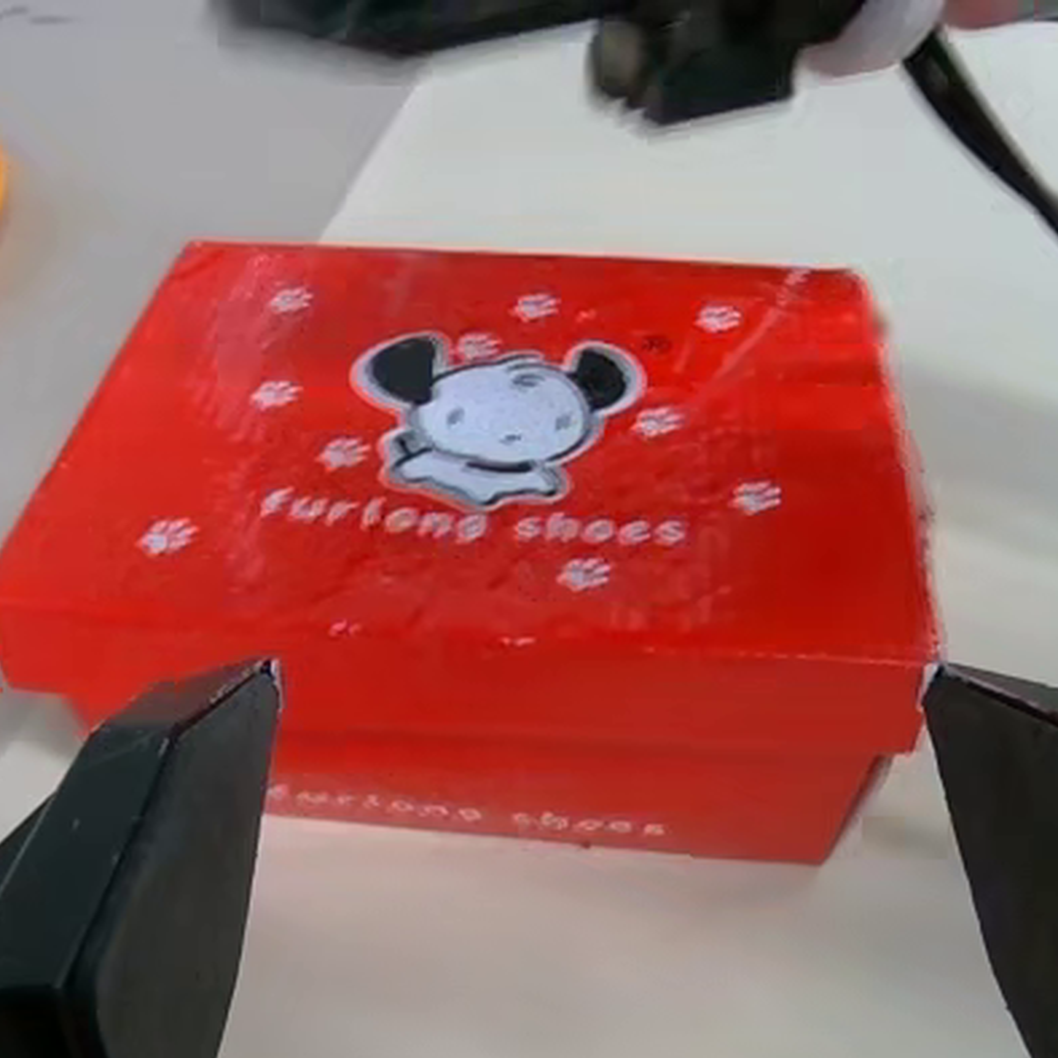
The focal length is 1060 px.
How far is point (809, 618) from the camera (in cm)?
21.1
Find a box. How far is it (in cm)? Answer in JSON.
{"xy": [468, 538], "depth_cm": 22.7}
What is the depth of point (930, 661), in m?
0.204
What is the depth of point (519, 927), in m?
0.246
